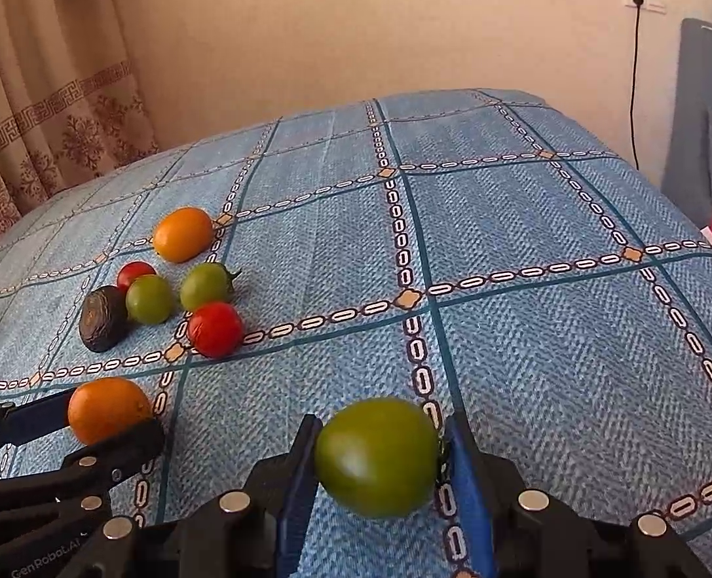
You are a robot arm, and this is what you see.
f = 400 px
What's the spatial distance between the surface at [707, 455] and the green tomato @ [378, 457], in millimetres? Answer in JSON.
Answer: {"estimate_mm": 121}
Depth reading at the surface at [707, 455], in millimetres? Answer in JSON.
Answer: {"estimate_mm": 94}
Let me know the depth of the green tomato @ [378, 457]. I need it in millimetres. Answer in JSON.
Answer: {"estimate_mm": 92}
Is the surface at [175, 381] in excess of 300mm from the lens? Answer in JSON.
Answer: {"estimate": false}
